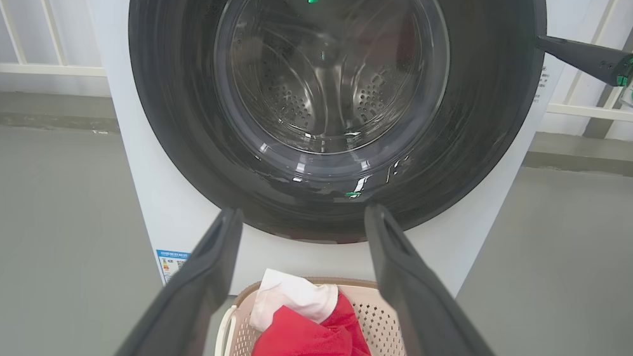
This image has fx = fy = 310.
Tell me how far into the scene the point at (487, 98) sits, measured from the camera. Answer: 15.5 in.
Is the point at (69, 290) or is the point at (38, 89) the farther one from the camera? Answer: The point at (38, 89).
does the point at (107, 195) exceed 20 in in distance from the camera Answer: Yep.
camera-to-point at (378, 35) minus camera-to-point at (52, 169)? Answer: -25.2 in.
